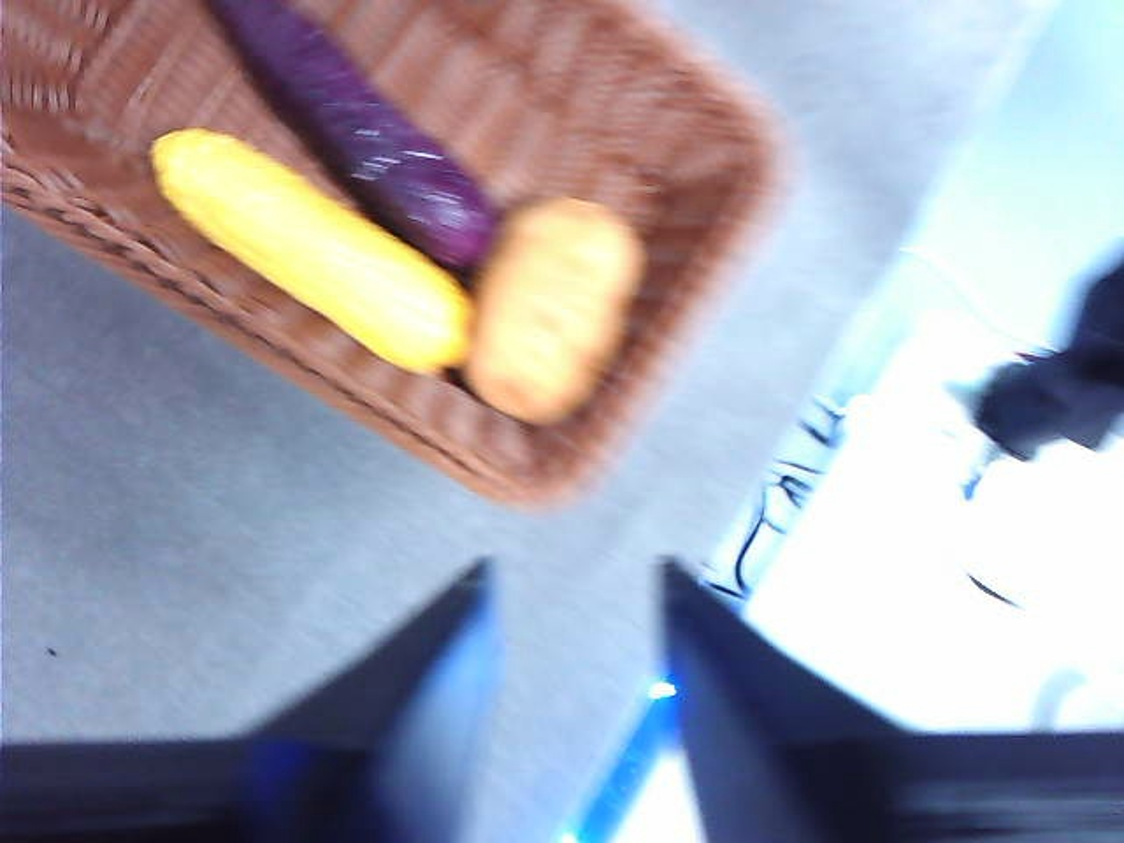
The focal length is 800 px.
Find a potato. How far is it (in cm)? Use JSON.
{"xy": [559, 280], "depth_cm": 32.5}
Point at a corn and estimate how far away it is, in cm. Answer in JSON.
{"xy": [248, 202], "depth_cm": 31.3}
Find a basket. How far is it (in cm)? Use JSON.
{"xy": [559, 97], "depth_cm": 39.9}
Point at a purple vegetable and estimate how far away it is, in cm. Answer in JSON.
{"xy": [404, 180], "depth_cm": 33.8}
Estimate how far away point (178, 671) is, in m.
0.378
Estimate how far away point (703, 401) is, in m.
0.476
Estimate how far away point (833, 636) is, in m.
0.461
